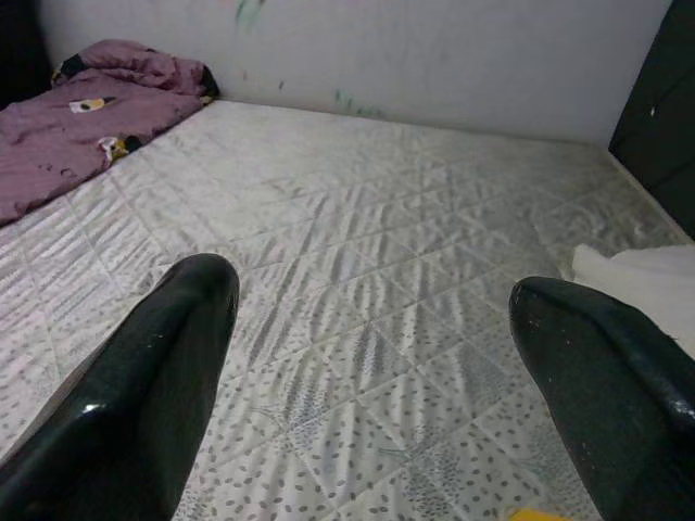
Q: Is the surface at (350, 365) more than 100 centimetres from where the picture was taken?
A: No.
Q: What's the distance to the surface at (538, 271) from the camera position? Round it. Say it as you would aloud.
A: Eighty centimetres.
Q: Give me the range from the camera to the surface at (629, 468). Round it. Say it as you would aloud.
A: Seven centimetres.
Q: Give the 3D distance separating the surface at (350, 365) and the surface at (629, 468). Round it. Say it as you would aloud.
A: Fifty-three centimetres.
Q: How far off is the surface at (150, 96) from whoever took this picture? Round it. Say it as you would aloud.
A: One hundred thirty-two centimetres.
